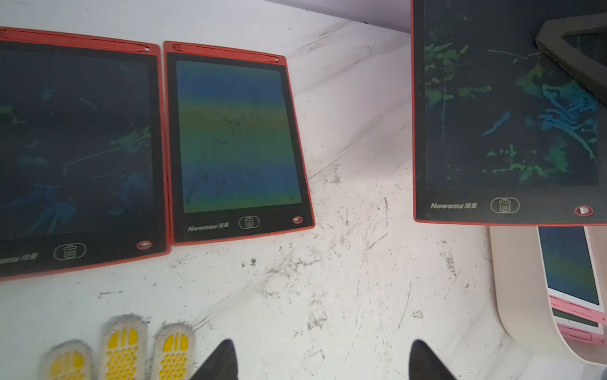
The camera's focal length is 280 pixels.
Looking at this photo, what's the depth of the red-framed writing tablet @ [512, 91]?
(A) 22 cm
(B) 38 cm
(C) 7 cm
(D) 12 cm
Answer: A
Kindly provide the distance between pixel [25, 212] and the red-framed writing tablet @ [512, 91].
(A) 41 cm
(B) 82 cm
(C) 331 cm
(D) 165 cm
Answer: A
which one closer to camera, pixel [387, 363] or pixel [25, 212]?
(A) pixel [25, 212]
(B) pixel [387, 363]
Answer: A
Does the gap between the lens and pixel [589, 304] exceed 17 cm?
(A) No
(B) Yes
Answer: B
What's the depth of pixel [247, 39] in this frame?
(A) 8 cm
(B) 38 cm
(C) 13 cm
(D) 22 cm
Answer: B
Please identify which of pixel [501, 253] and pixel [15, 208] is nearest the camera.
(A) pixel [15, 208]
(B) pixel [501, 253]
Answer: A
